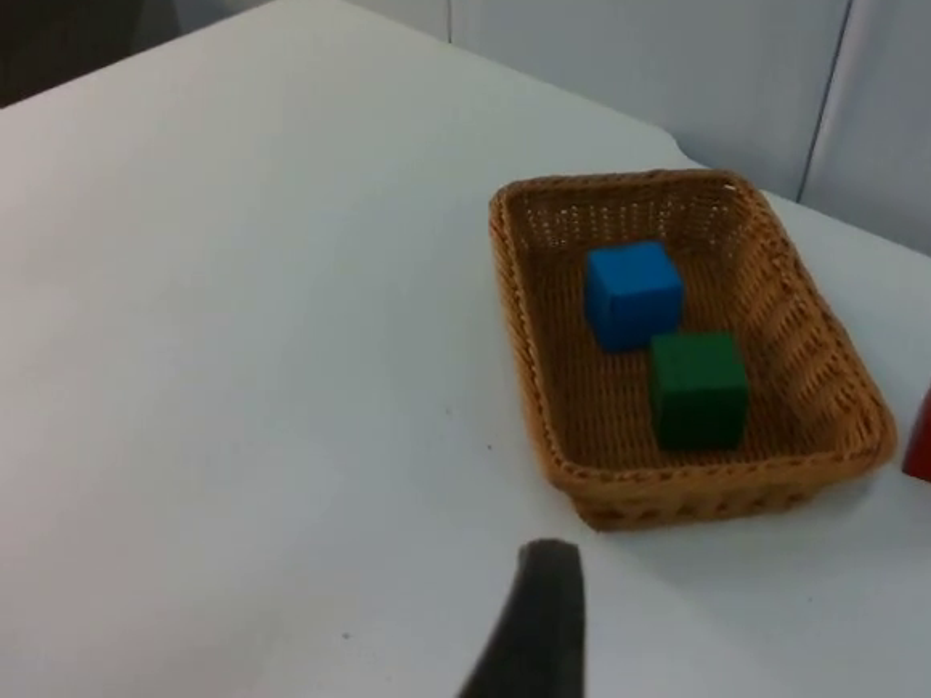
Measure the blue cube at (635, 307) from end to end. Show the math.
Physical span: about 6.8 cm
Edge pixels: (625, 246), (642, 347)
Span in the image = sqrt((642 - 625)^2 + (347 - 246)^2) = 102 px
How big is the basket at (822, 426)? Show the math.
Physical span: about 19.6 cm
Edge pixels: (520, 373), (829, 309)
Span in the image = sqrt((829 - 520)^2 + (373 - 309)^2) = 316 px
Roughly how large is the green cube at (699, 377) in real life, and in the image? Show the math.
Physical span: about 6.8 cm
Edge pixels: (699, 334), (699, 450)
Span in the image = 450 - 334 = 116 px
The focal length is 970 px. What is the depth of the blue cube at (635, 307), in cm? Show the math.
Depth = focal length * physical span / span in the image = 970 * 6.8 / 102 = 64.7 cm
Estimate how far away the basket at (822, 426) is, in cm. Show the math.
Depth = focal length * physical span / span in the image = 970 * 19.6 / 316 = 60.2 cm
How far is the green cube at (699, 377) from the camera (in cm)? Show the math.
Depth = focal length * physical span / span in the image = 970 * 6.8 / 116 = 56.9 cm
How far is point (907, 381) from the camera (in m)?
0.645
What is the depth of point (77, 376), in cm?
63.9
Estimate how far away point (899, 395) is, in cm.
63.5
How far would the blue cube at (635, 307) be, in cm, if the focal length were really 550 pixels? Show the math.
Depth = focal length * physical span / span in the image = 550 * 6.8 / 102 = 36.7 cm
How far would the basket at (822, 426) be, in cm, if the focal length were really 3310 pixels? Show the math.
Depth = focal length * physical span / span in the image = 3310 * 19.6 / 316 = 205.3 cm
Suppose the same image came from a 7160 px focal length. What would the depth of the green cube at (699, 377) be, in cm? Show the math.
Depth = focal length * physical span / span in the image = 7160 * 6.8 / 116 = 419.7 cm
